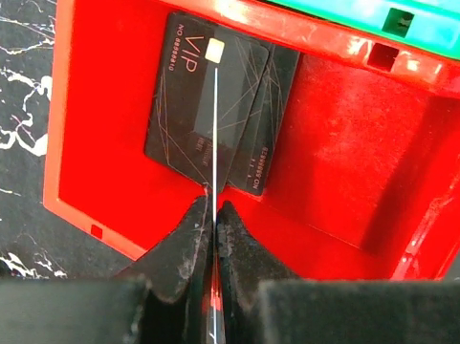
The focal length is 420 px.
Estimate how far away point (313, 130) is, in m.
0.210
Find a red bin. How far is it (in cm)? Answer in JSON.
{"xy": [412, 123], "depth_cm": 18.9}
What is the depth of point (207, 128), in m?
0.223
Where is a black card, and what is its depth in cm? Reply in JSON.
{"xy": [207, 49], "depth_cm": 20.9}
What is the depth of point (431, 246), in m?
0.160
